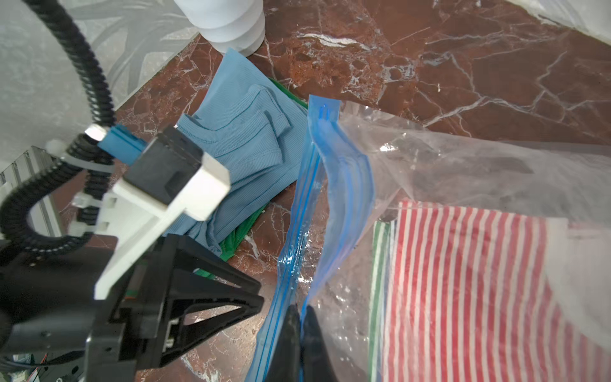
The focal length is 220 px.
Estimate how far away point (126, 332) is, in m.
0.110
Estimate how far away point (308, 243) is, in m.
0.265
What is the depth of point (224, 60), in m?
0.325
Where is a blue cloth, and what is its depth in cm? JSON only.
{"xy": [247, 125], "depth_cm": 28.3}
